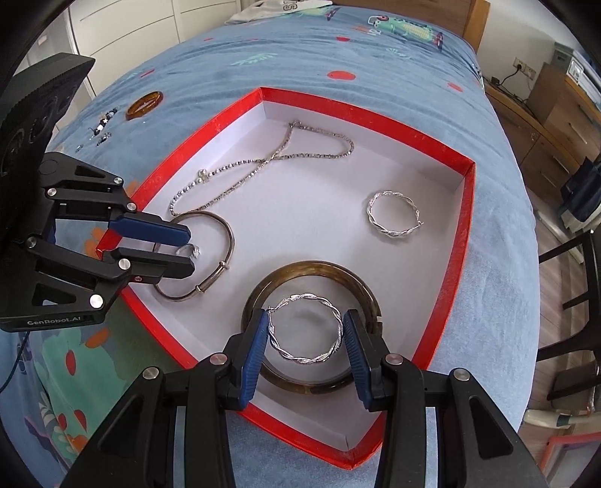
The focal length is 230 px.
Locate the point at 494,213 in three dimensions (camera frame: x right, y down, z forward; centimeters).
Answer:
(18.0, -4.1, 16.4)

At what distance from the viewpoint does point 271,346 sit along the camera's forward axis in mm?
119

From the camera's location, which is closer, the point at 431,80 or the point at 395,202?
the point at 395,202

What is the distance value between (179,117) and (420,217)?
0.30 meters

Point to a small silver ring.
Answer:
(189, 249)

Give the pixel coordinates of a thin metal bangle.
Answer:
(229,233)

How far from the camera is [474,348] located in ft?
0.37

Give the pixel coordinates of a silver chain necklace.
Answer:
(319, 131)

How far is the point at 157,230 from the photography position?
128 mm

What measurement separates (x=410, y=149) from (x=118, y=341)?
0.26 metres

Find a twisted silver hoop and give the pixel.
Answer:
(300, 360)

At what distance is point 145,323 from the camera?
0.09 m

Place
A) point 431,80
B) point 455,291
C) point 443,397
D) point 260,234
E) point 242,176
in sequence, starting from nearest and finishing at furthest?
point 443,397 → point 455,291 → point 260,234 → point 242,176 → point 431,80

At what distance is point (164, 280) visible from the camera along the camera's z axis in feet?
0.46

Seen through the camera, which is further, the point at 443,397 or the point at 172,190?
the point at 172,190

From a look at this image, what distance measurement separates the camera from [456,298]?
0.418ft

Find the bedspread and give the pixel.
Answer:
(375, 56)

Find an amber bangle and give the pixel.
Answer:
(144, 105)

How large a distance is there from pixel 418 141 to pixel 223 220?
159 millimetres

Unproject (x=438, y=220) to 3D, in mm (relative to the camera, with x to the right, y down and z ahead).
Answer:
(97, -26, 149)

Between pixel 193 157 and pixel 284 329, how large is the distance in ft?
0.50

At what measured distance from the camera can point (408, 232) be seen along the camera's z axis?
0.15m

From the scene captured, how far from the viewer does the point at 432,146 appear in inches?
5.67
